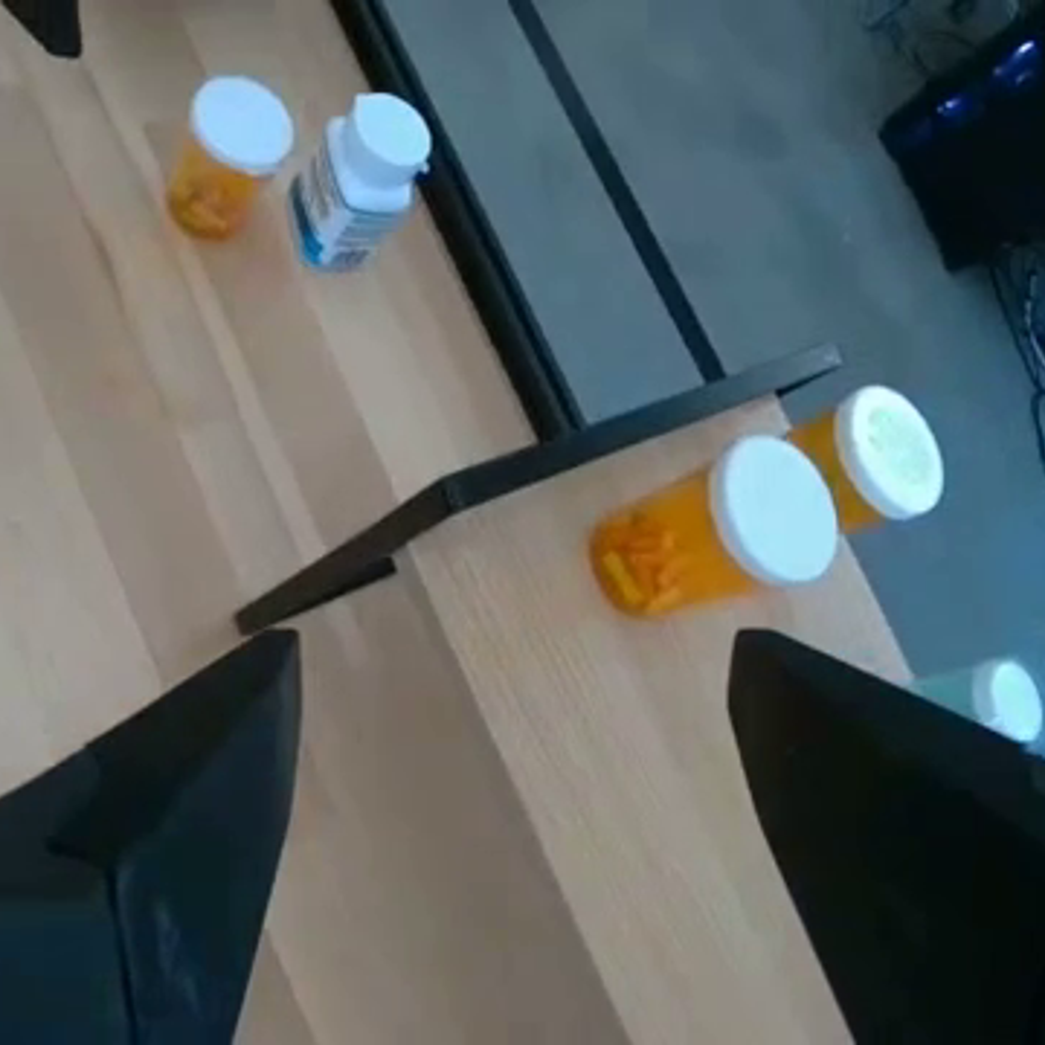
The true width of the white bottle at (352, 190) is 4.9 centimetres.
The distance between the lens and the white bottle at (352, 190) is 43.8 centimetres.
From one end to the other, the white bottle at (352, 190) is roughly 8.9 centimetres.
